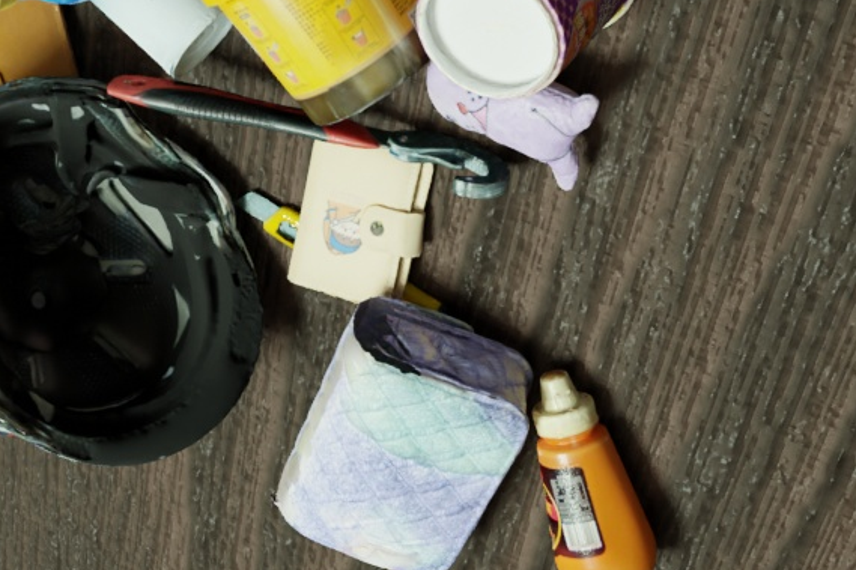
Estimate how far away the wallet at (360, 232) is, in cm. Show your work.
Edge pixels: (381, 148), (350, 303)
Physical size parallel to the image plane ≈ 10.5 cm
Size in the image = √((381 - 350)² + (303 - 148)²) = 158 px
Focal length ≈ 1380 px
Depth = focal length × physical size / size in the image = 1380 × 10.5 / 158 = 91.7 cm
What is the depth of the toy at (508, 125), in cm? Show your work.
Edge pixels: (425, 72), (594, 121)
Physical size parallel to the image plane ≈ 10.4 cm
Size in the image = √((594 - 425)² + (121 - 72)²) = 176 px
Depth = focal length × physical size / size in the image = 1380 × 10.4 / 176 = 81.5 cm
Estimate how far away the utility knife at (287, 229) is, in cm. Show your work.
Edge pixels: (247, 192), (435, 311)
Physical size parallel to the image plane ≈ 15.4 cm
Size in the image = √((435 - 247)² + (311 - 192)²) = 222 px
Depth = focal length × physical size / size in the image = 1380 × 15.4 / 222 = 95.7 cm
